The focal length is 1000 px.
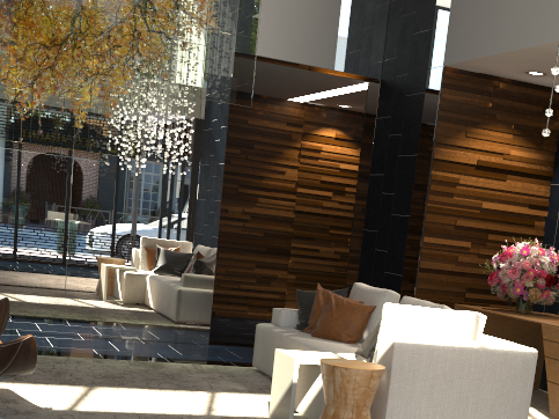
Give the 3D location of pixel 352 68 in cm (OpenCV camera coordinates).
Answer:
(74, -136, 1044)

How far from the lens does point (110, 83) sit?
878 cm

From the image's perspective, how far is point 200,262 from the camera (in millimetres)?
9988

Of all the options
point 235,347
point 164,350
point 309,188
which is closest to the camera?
point 164,350

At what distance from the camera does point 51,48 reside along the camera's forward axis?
8.64 m

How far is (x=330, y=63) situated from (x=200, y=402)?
15.0 feet

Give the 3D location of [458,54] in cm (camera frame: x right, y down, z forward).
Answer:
(155, -130, 899)

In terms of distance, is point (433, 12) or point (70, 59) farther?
point (433, 12)

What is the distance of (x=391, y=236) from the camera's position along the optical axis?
32.3 feet

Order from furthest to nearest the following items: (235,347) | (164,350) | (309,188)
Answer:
(309,188), (235,347), (164,350)

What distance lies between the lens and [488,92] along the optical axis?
9.38m

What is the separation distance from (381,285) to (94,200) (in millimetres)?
2831

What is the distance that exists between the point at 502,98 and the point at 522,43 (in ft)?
4.78

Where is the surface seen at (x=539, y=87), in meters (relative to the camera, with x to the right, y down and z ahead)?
(2.42, -1.12, 9.53)

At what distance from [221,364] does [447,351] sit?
3212 millimetres

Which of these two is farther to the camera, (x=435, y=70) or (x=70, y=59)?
(x=435, y=70)

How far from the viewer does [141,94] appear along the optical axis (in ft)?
29.1

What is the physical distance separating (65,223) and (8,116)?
137cm

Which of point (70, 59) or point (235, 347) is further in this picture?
point (235, 347)

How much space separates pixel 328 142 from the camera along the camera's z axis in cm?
1350

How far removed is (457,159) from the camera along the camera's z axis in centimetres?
929

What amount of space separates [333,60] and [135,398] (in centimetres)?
478

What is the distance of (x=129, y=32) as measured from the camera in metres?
8.83
